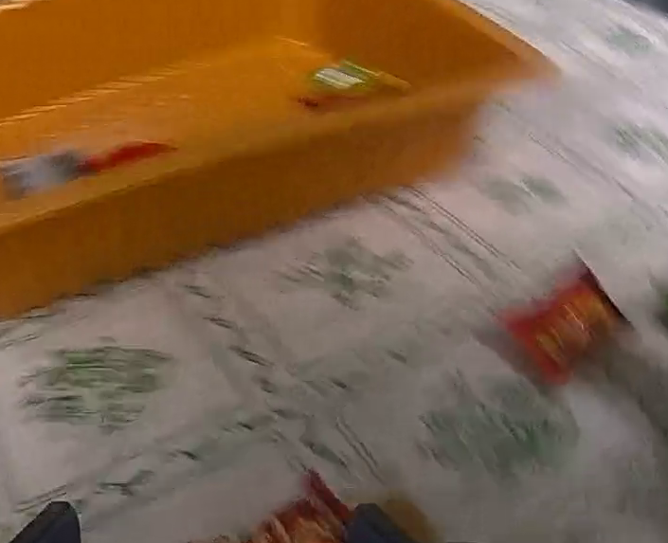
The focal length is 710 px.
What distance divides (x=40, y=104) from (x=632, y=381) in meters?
0.328

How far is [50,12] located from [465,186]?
236 millimetres

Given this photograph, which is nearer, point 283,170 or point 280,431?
point 280,431

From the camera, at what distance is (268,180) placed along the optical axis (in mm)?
261

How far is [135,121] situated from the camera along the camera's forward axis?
1.171ft

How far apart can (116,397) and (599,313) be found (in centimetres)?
16.9

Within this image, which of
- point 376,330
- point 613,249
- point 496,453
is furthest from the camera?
point 613,249

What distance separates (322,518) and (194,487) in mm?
41

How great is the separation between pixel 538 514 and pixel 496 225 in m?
0.136

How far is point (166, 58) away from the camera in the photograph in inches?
15.39

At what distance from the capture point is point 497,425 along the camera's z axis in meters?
0.218

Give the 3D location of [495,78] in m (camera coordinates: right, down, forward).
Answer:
(0.066, -0.077, 0.272)

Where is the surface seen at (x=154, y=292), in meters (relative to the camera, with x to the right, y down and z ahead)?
(-0.068, 0.007, 0.263)

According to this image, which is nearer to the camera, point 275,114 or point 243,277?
point 243,277

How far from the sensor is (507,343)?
245 mm

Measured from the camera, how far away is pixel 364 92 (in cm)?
35.0

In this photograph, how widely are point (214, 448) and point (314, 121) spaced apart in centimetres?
11.4

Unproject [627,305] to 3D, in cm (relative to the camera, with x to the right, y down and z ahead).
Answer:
(11.5, 1.1, 25.9)

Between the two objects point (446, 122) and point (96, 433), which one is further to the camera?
point (446, 122)

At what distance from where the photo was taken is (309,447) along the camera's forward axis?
0.693 ft

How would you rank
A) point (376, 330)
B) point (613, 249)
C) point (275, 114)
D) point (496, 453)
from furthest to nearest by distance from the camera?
point (275, 114) > point (613, 249) > point (376, 330) > point (496, 453)

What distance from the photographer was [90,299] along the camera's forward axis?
0.260 meters

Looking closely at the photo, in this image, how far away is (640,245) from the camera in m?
0.287
